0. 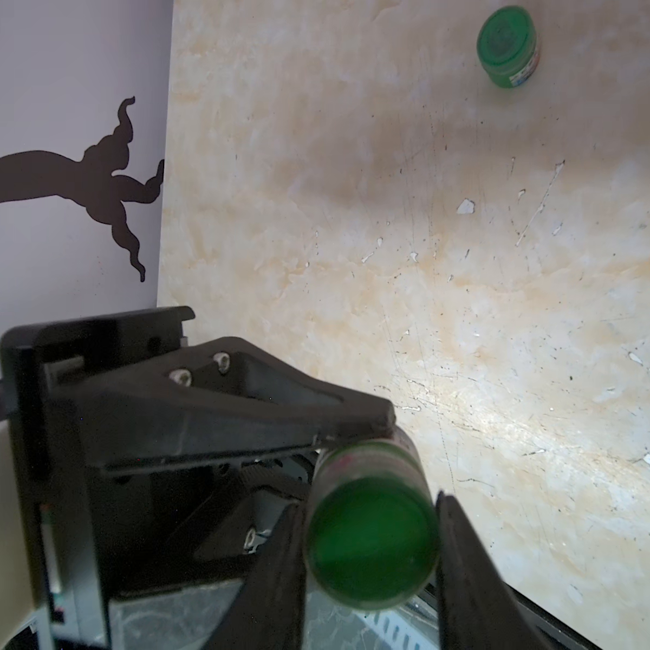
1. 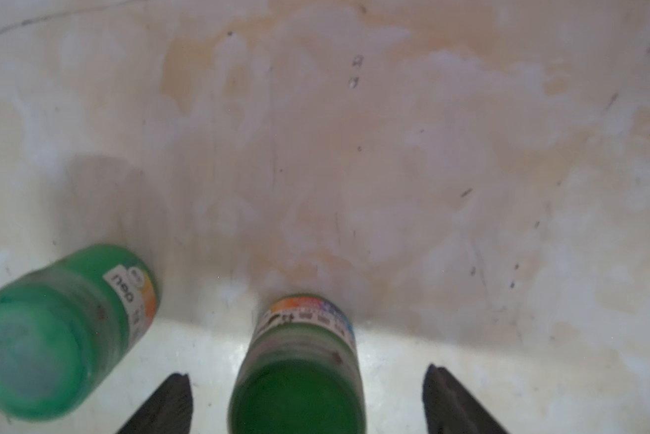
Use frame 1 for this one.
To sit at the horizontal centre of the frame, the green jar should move right.
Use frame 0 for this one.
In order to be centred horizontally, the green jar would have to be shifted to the left.
